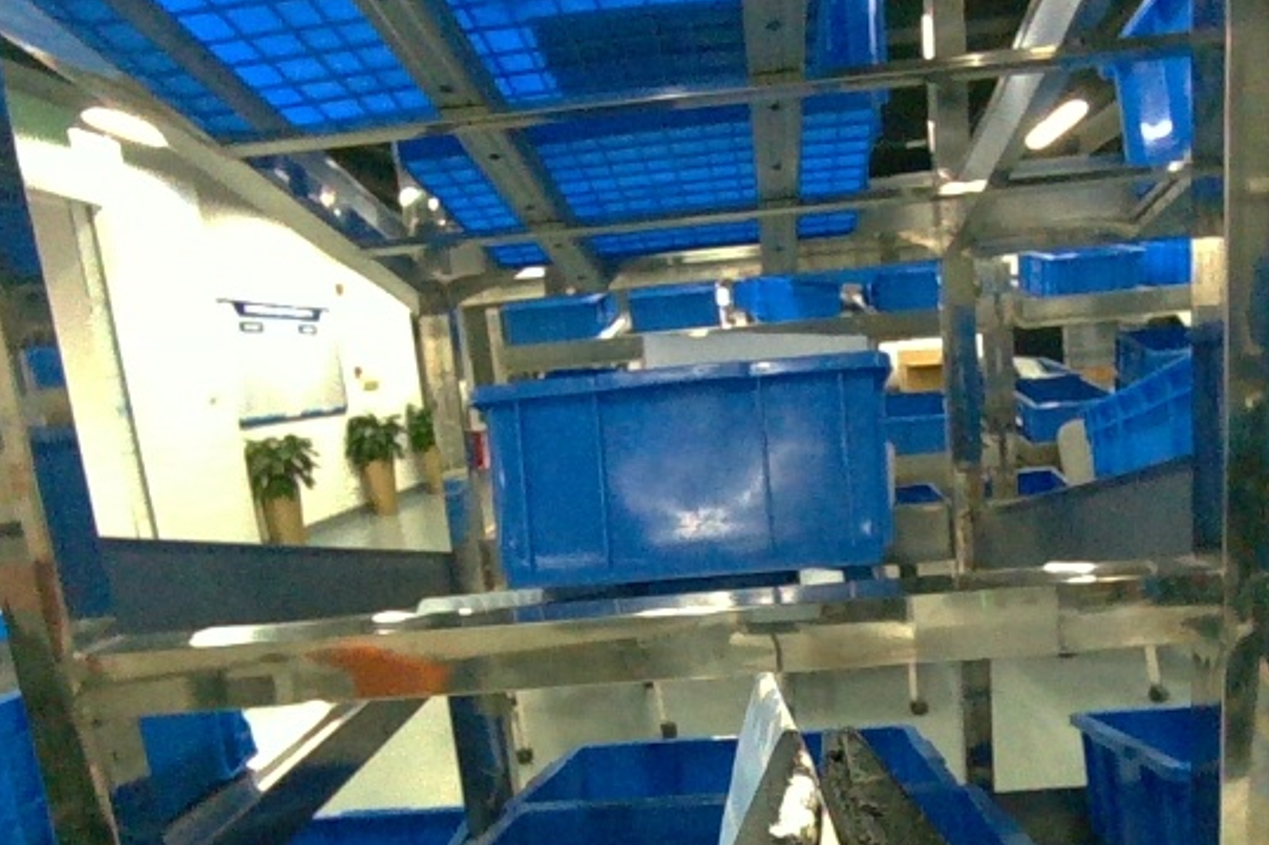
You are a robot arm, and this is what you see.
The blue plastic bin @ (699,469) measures 0.17 metres across.
